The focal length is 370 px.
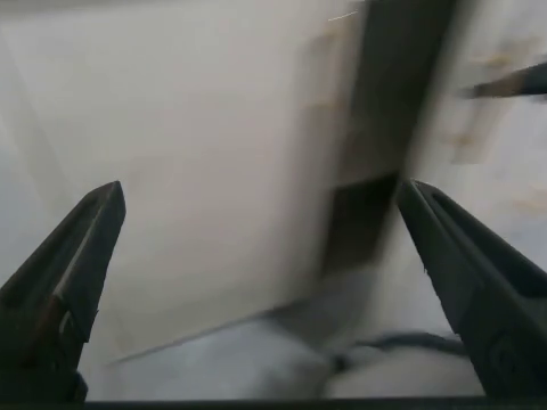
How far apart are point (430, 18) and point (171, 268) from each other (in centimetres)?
51.4

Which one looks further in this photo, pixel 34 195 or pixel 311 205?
pixel 311 205

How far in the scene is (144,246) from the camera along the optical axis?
0.55 meters

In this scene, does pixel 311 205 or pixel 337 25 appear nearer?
pixel 337 25

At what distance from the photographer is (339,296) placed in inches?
37.12

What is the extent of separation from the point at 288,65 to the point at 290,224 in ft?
0.96

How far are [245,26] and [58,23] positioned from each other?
0.18 metres

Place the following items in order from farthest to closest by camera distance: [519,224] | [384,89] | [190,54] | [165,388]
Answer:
[519,224], [165,388], [384,89], [190,54]

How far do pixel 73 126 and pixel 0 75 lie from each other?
80mm

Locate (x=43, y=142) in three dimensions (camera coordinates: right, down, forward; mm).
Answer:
(-246, -67, 374)

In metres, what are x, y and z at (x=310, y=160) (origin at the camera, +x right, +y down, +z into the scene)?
(0.054, -0.068, 0.572)

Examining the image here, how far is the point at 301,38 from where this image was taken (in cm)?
43.1

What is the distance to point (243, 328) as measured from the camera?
33.50 inches

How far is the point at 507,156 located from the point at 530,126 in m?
0.07

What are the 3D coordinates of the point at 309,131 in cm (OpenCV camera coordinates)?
(4.9, -10.4, 53.3)

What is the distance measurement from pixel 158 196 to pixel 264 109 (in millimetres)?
182

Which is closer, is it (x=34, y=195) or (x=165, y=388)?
(x=34, y=195)

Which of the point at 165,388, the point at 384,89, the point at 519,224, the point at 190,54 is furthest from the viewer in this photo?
the point at 519,224

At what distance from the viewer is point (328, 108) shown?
0.52 m

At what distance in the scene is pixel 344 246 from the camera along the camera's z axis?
78.2 centimetres

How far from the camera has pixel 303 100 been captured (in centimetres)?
49.1

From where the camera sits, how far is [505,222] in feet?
3.37

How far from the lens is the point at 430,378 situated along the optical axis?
1.876ft
